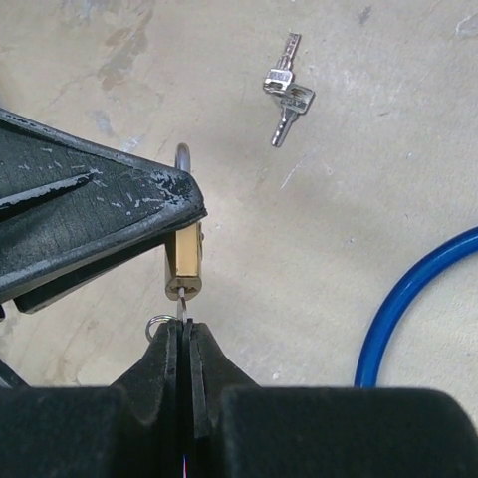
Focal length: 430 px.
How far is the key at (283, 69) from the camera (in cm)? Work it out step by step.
True size ≈ 3.4 cm
Endpoints: (271, 92), (297, 46)
Size in pixels = √((297 − 271)² + (92 − 46)²) = 53 px
Depth = focal length × true size / size in pixels = 430 × 3.4 / 53 = 27.6 cm
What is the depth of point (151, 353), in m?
0.104
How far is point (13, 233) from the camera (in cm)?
12.9
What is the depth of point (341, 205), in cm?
26.5
